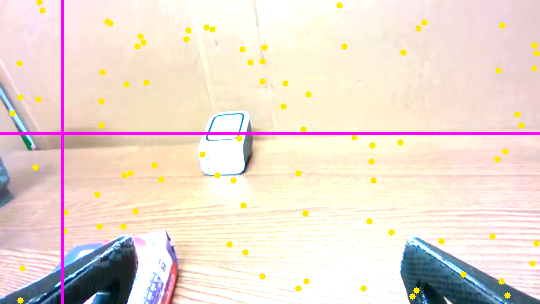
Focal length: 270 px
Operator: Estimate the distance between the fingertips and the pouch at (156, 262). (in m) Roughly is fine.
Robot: 0.22
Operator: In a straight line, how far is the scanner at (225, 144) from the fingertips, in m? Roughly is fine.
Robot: 0.43
